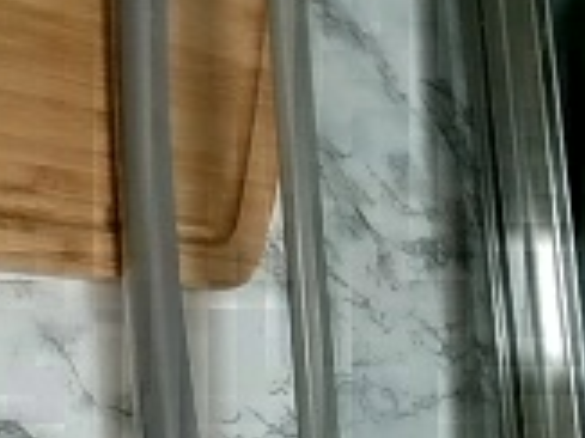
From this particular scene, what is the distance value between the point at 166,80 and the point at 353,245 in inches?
5.19

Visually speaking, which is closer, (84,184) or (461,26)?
(84,184)

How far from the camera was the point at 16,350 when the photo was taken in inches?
13.70

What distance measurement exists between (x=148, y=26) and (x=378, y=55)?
0.493ft

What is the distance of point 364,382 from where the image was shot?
1.486 ft

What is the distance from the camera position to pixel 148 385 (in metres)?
0.34

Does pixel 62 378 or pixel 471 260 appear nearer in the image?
pixel 62 378

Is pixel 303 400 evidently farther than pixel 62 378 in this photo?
No

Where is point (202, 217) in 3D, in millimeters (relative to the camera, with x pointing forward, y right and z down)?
(379, -31, -1)

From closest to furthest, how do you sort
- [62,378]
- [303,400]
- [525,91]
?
[303,400]
[62,378]
[525,91]

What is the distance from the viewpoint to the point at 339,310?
44.8 centimetres

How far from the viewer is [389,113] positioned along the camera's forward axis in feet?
1.56

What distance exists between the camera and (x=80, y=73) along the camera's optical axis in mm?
350

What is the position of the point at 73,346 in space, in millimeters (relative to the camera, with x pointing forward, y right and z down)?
(362, -72, 42)

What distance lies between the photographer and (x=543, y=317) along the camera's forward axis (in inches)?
18.22

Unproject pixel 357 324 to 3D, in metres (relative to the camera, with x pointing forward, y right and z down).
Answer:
(0.453, 0.025, 0.042)

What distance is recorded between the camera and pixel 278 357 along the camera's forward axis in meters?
0.42

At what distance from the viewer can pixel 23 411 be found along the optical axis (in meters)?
0.35

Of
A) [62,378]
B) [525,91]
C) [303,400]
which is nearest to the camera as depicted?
[303,400]

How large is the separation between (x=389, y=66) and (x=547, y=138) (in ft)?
0.23

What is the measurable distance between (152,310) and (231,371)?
0.239 ft

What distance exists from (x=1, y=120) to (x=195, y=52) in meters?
0.08

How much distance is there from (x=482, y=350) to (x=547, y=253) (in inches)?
2.23
